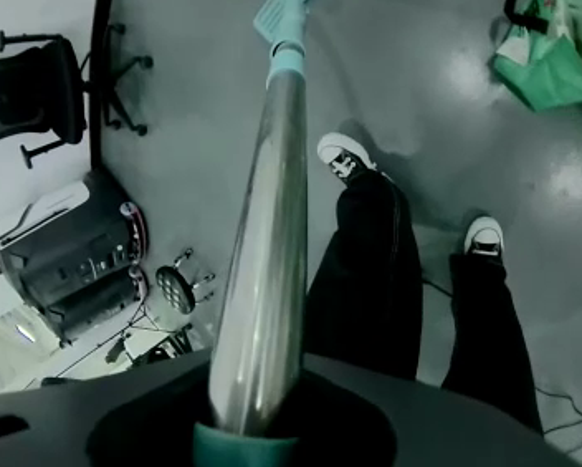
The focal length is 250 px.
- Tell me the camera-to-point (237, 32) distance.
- 0.715 metres.
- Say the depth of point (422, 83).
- 0.556 metres.
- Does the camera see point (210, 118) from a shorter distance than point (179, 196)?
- Yes.
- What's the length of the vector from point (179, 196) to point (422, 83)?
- 1.228 metres.
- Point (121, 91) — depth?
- 1.175 metres.
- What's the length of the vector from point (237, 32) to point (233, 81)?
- 0.181 metres.
